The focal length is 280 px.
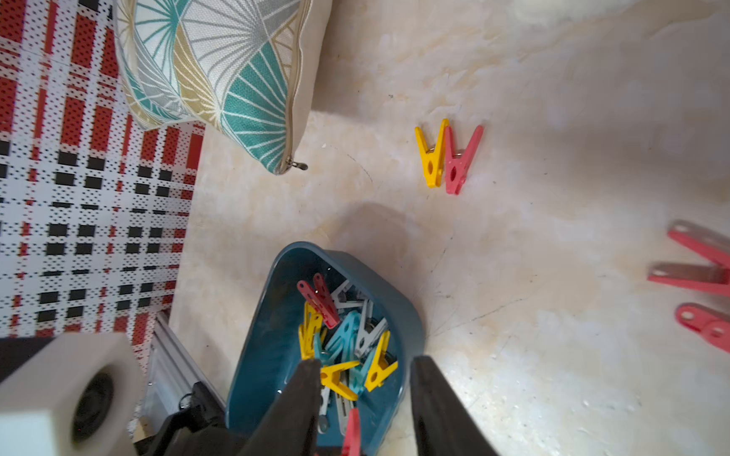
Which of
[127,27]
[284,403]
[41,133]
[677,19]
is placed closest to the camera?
[284,403]

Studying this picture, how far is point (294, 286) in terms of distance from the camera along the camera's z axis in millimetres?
308

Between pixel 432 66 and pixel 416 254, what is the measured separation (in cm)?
16.5

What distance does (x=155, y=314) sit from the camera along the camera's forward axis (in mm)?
594

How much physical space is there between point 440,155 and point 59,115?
21.78 inches

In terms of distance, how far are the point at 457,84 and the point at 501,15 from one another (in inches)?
2.26

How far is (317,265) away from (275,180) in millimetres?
141

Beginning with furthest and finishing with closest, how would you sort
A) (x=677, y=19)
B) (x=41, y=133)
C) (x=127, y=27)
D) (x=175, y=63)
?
(x=41, y=133), (x=127, y=27), (x=175, y=63), (x=677, y=19)

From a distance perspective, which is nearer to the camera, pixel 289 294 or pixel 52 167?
pixel 289 294

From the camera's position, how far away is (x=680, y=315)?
167mm

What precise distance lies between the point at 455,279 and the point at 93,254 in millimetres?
602

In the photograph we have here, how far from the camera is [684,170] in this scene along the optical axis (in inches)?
6.68

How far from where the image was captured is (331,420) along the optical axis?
301 millimetres

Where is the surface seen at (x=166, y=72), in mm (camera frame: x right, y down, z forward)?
(-189, -138, 261)

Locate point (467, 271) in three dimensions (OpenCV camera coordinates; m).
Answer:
(0.085, 0.034, 0.237)

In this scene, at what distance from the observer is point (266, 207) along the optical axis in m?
0.396

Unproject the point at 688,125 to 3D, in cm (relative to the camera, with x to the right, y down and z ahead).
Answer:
(19.3, -5.7, 16.9)

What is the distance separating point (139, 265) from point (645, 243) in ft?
2.362

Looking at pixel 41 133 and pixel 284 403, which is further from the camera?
pixel 41 133

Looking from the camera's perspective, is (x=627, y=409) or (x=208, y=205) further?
(x=208, y=205)

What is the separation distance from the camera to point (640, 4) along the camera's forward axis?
7.22 inches

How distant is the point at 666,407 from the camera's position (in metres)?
0.170

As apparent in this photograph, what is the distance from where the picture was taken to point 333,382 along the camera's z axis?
0.273 m
